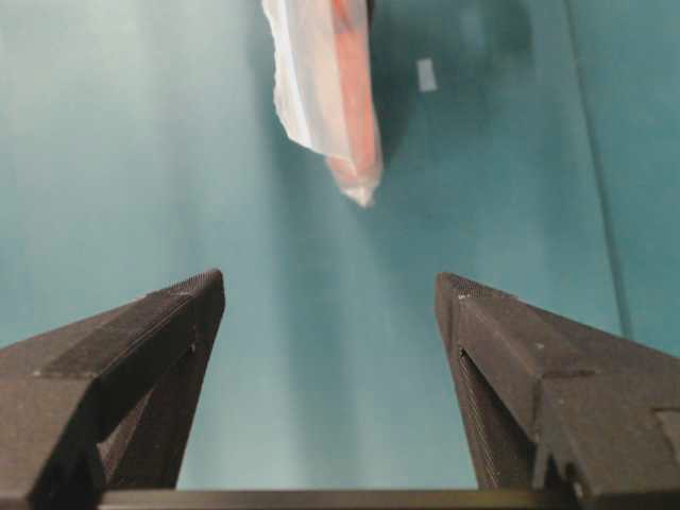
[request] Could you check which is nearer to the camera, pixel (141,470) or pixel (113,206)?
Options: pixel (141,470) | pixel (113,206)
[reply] pixel (141,470)
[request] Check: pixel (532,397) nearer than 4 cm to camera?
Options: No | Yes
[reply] No
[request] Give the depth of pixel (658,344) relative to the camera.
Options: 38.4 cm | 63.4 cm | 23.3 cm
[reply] 38.4 cm
